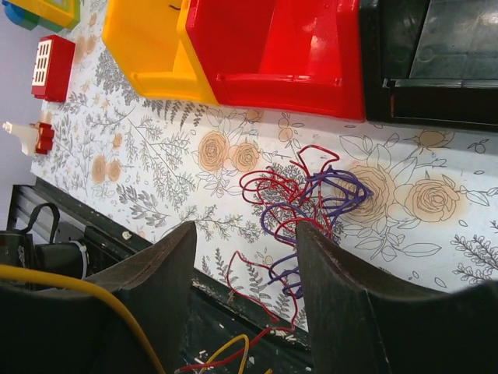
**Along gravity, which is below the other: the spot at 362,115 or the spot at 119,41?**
the spot at 362,115

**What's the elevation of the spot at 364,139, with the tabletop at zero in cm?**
approximately 0.0 cm

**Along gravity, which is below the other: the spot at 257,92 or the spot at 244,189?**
the spot at 244,189

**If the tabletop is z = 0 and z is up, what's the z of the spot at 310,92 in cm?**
approximately 4.1 cm

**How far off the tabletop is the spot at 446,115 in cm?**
approximately 3.5 cm

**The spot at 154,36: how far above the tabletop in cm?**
approximately 3.2 cm

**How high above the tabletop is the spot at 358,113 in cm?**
approximately 3.3 cm

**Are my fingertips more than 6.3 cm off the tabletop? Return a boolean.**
true

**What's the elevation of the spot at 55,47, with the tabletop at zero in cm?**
approximately 2.7 cm

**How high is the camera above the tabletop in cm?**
approximately 21.2 cm

